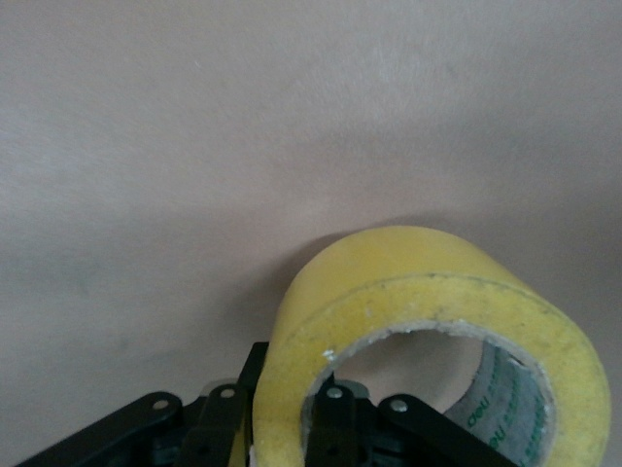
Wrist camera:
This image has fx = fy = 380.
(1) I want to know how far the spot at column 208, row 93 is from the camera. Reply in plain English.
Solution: In camera coordinates, the spot at column 208, row 93 has a depth of 15.6 centimetres.
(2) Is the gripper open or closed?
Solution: It's partly open, with its fingers on either side of the tape roll's wall.
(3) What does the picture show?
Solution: A black gripper is at a yellow roll of tape, with a plain, pale greyish surface behind it.
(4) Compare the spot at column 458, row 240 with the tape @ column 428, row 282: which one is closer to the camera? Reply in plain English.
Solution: Comparing the spot at column 458, row 240 with the tape @ column 428, row 282, the nearer to the camera is the tape @ column 428, row 282.
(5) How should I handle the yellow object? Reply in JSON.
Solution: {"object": "roll of tape", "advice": "Grip the wall of the ring with one finger inside the hole and one outside, and squeeze firmly enough that it doesn't slip."}
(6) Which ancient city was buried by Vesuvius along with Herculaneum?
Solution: Pompeii
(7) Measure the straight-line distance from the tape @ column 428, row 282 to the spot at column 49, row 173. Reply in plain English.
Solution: From the tape @ column 428, row 282 to the spot at column 49, row 173 it is 15.5 centimetres.
